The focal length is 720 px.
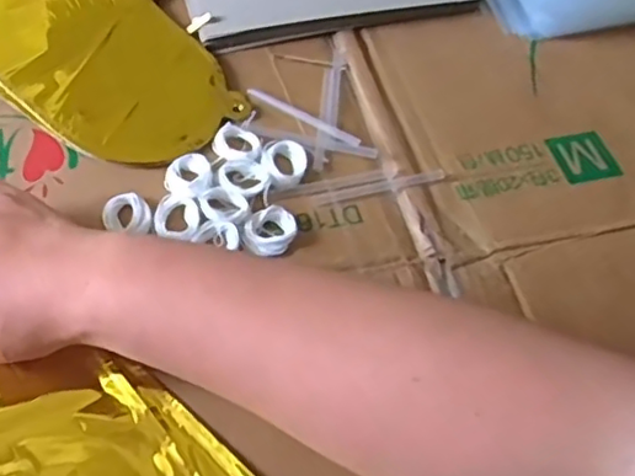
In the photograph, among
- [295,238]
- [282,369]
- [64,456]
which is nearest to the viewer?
[282,369]

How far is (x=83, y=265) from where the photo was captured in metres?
0.306

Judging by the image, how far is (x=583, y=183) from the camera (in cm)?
47.1

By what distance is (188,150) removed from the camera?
1.448 ft

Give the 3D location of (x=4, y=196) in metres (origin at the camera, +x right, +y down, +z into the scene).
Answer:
(-0.158, -0.021, 0.344)

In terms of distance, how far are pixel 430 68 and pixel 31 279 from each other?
308mm

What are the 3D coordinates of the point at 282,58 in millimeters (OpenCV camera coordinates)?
(-24, -123, 493)

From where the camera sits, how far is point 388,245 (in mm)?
435

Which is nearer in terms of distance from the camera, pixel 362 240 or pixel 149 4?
pixel 362 240

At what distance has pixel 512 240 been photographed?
1.468 feet

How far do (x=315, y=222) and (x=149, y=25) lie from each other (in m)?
0.177

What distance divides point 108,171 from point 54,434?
160 mm

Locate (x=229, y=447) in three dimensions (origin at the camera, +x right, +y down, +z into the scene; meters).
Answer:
(-0.044, 0.103, 0.362)

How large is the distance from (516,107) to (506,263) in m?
0.114

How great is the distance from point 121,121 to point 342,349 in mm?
233

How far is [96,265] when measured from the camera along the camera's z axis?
0.306m

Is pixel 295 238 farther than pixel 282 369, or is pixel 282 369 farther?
pixel 295 238

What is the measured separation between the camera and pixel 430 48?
50.6 cm

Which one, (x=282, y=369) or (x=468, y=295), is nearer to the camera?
(x=282, y=369)

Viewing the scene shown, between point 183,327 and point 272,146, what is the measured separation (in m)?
0.177

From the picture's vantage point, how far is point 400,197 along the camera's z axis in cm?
45.0

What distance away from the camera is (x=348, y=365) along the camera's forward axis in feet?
0.920

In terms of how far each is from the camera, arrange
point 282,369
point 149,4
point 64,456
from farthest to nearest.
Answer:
point 149,4, point 64,456, point 282,369
